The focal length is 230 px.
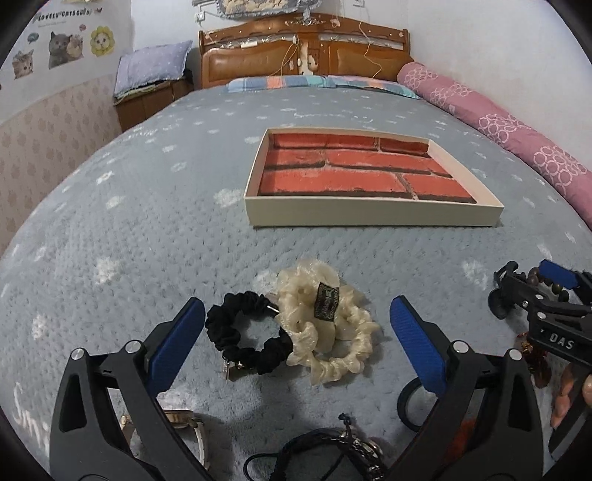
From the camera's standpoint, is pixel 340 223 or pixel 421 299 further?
pixel 340 223

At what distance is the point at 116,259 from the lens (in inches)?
7.60

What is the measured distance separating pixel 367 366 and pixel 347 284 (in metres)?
0.068

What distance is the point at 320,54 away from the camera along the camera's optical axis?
4.504ft

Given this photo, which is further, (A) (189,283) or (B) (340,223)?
(B) (340,223)

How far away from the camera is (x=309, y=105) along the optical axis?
2.396ft

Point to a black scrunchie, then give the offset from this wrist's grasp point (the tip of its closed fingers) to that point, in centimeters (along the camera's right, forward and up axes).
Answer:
[241, 337], offset (-3.5, 0.5, -3.1)

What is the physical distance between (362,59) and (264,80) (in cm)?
85.1

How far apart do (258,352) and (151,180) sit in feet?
1.107

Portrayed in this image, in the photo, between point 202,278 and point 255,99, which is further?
point 255,99

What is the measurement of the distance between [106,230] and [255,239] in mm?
212

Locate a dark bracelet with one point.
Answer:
[344, 448]

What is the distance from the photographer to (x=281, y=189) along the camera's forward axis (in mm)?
282

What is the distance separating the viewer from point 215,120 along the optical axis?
60.5 centimetres

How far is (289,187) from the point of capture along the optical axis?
0.285 m

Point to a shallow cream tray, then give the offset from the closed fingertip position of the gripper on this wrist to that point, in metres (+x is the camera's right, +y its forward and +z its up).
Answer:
[370, 215], offset (0.075, 0.092, 0.056)

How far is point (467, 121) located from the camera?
795 mm

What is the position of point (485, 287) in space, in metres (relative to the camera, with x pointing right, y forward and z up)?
(0.191, 0.167, -0.052)

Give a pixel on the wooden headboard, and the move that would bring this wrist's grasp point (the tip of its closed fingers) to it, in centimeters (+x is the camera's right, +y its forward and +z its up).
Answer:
[303,52], offset (6.0, 122.7, 146.3)

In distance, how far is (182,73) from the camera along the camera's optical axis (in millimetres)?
1231

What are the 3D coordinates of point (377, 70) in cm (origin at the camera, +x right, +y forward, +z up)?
(64.3, 138.5, 131.5)

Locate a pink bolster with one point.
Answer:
(500, 122)

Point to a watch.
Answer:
(185, 422)
